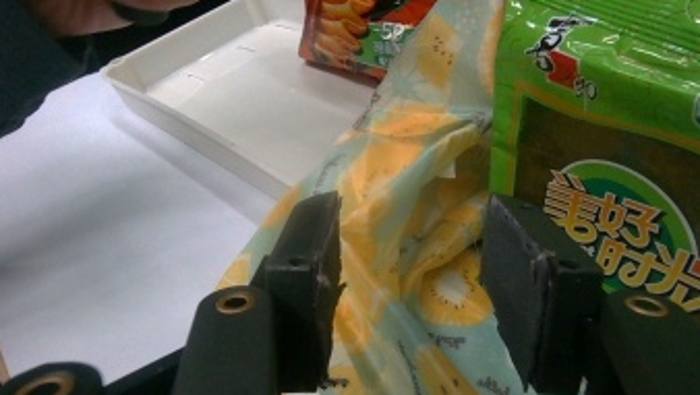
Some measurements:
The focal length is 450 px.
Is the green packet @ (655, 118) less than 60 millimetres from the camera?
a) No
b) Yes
a
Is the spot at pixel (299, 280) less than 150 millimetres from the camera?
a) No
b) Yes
b
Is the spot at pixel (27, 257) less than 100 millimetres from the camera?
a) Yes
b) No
b
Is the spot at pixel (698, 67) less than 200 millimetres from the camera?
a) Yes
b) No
a
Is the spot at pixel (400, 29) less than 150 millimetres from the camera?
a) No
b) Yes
a
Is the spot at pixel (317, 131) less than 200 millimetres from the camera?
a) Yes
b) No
b
